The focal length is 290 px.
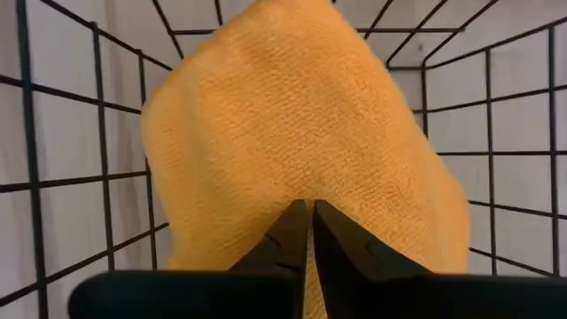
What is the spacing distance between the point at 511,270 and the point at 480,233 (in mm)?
36

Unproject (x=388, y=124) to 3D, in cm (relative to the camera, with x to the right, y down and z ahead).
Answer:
(3.9, -1.4, 10.8)

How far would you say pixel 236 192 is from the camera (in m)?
0.100

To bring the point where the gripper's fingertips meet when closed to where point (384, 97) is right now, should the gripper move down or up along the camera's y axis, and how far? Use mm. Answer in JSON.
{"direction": "up", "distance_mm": 42}

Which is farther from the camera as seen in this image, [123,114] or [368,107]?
[123,114]

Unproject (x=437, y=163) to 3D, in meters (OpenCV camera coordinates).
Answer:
(0.065, 0.001, 0.122)

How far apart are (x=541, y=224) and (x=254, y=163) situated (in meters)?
0.217

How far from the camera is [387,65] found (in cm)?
17.9

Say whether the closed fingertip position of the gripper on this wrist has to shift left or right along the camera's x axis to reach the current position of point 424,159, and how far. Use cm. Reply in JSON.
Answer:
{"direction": "right", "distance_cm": 4.6}

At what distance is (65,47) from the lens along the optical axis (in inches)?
6.26

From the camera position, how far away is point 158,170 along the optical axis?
0.346ft

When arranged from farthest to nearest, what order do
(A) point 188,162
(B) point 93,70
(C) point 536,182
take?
(C) point 536,182 → (B) point 93,70 → (A) point 188,162

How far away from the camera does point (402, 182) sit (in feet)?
0.357

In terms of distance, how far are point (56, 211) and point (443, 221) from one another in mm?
199

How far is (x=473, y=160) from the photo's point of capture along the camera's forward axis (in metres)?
0.190

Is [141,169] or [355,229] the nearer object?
[355,229]

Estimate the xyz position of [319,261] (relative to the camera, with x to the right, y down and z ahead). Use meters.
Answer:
(0.011, 0.033, 0.093)

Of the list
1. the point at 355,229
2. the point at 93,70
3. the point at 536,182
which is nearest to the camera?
the point at 355,229

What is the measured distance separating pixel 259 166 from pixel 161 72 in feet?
0.339

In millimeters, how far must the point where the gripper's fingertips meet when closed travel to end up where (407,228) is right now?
37

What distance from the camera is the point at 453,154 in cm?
18.6

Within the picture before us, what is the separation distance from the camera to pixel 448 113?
0.613ft

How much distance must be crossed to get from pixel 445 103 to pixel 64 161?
0.233m

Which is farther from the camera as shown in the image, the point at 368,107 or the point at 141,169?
the point at 141,169

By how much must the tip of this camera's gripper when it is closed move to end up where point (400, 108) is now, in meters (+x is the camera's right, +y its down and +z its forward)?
(0.034, -0.039, 0.003)

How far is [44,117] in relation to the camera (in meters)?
0.159

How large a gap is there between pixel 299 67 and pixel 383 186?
0.053 m
